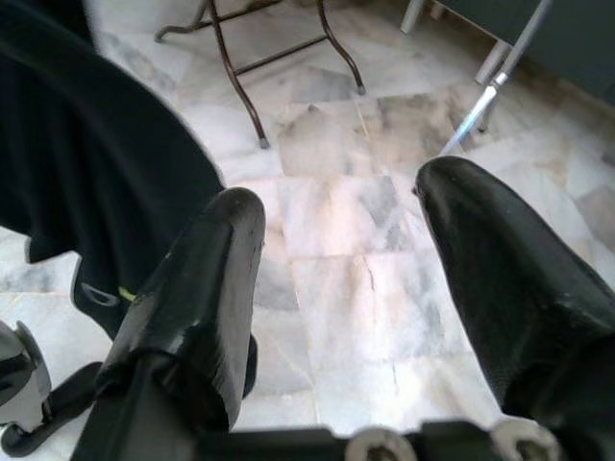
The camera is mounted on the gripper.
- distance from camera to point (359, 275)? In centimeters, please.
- I'd say 93.0cm.
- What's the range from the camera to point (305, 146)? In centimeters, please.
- Approximately 111.3cm.
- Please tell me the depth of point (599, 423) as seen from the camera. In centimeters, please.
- It's about 6.3cm away.
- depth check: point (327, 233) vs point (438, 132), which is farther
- I'd go with point (438, 132).
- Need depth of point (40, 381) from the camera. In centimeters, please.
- It's 50.0cm away.
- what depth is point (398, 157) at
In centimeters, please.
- The depth is 115.4cm.
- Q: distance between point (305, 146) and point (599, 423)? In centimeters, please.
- Straight line: 108.4cm.
